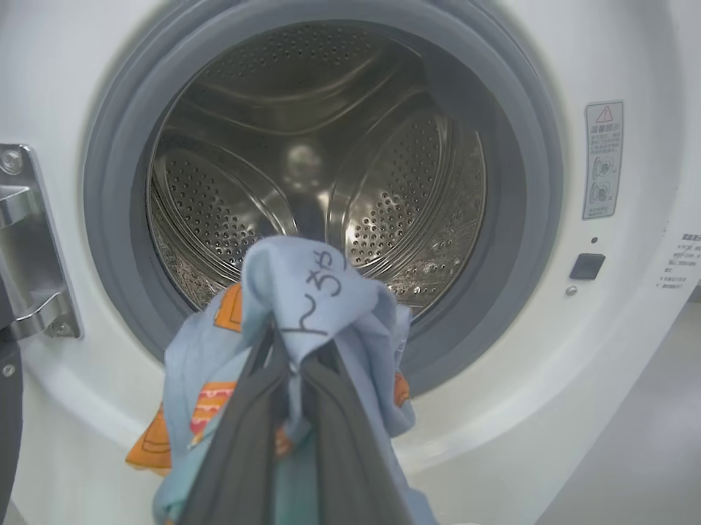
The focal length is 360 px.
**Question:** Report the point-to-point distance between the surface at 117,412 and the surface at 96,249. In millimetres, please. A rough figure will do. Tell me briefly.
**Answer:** Estimated: 151 mm.

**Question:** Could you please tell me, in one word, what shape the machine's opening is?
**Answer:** Round

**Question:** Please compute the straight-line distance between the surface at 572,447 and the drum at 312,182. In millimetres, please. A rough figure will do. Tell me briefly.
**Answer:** Just about 475 mm.

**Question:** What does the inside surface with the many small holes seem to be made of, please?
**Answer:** Shiny perforated metal

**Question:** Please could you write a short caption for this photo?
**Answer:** Gripper loading laundry into a washer

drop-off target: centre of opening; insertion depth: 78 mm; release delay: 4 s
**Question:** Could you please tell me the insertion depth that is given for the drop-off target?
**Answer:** The insertion depth given is 78 mm.

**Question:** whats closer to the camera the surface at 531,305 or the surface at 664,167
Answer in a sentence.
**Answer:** I'd say the surface at 664,167.

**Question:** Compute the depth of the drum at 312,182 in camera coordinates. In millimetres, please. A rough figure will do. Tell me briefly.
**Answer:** 579 mm.

